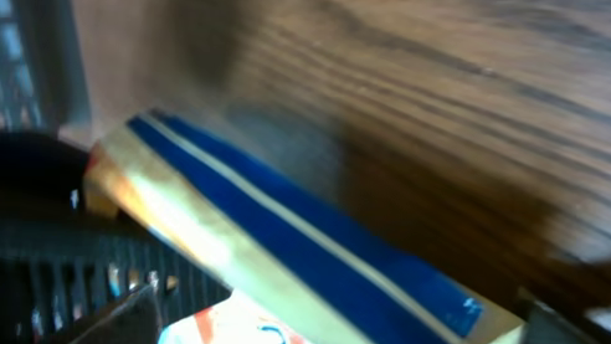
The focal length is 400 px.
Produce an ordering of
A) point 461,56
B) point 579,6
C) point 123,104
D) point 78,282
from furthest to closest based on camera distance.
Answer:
1. point 123,104
2. point 78,282
3. point 461,56
4. point 579,6

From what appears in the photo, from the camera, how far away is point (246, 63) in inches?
6.53

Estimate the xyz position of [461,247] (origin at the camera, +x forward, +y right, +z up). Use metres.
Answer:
(0.106, 0.042, -0.020)

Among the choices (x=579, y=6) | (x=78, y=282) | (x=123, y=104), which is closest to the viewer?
(x=579, y=6)

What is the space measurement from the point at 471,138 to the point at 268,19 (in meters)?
0.088

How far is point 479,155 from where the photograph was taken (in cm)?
9.5

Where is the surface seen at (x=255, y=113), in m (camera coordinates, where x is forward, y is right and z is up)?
(0.171, -0.021, 0.025)

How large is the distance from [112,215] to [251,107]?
74mm

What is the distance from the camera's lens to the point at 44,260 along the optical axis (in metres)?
0.111

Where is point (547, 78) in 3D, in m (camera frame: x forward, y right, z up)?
(0.078, 0.049, 0.019)

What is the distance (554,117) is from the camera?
0.259 ft

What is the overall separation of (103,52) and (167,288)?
27.1 cm

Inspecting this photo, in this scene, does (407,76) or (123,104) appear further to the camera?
(123,104)

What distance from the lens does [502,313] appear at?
0.094 metres

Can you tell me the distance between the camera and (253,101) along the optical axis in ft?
0.554

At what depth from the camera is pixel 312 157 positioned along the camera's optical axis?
5.82 inches

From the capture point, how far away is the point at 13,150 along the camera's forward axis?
0.129 meters

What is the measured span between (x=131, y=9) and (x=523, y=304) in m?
0.263

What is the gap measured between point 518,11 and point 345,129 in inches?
2.45

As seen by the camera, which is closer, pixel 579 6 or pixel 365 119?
pixel 579 6

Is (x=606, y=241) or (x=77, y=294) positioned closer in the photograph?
(x=606, y=241)

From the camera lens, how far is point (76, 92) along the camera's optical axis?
16.78 inches
